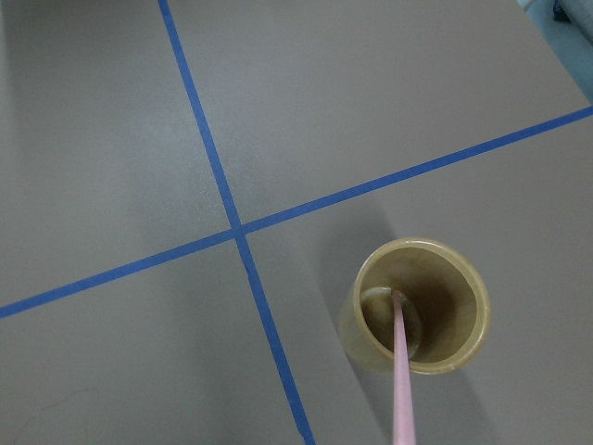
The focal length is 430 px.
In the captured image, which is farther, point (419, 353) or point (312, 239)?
point (312, 239)

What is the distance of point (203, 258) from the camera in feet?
1.30

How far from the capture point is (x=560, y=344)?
0.37 metres

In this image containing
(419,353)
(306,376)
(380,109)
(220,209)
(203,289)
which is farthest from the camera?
(380,109)

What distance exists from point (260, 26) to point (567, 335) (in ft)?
1.45

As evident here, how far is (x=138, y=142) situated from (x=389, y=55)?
0.943 ft

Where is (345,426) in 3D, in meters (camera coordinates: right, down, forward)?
(0.039, 0.167, 0.348)

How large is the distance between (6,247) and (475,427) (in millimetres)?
444

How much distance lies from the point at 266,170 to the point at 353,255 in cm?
12.1

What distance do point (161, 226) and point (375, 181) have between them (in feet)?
0.70

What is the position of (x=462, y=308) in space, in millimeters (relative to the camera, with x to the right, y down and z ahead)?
(108, 57, 280)

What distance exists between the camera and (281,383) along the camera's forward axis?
0.36 m

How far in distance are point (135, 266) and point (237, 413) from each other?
15.9 cm

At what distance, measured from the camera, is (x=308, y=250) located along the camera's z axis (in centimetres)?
40.0

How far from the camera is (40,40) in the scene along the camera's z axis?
484 mm

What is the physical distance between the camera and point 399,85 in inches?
18.23

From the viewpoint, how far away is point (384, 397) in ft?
1.17

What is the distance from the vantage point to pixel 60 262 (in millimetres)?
395

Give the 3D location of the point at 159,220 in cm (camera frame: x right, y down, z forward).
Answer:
(-13.2, -0.1, 41.0)

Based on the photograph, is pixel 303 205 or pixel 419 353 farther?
pixel 303 205

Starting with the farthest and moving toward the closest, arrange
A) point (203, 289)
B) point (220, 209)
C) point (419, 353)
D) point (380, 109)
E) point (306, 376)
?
point (380, 109) > point (220, 209) > point (203, 289) > point (306, 376) > point (419, 353)

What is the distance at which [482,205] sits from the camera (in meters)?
0.41

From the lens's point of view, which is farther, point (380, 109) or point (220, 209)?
point (380, 109)
